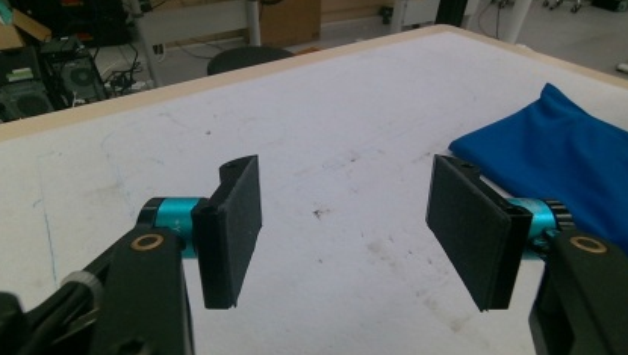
How far away does the surface at [170, 259] sit from the point where this was shot? In cm, please. Tell me briefly.
Answer:
6.3 centimeters or so.
what is distance of the surface at [404, 126] to the camera
In cm, please. Tell me briefly.
Answer:
That's 35.8 centimeters.
How much more distant than the surface at [422, 209] is the surface at [18, 91]? In cm, please. Tell me briefly.
Answer:
About 86.8 centimeters further away.
Taking 20 centimeters as the threshold, is the surface at [604, 230] beyond it from the camera? Write 1 for yes and 0 for no.
Answer:
1
What depth does the camera see the surface at [251, 40] at? In cm, please. Tell me briefly.
Answer:
Estimated at 184.0 centimeters.
From where this photo was taken, how far away is the surface at [456, 200]? In cm, please. Tell me briefly.
Answer:
Close to 9.3 centimeters.
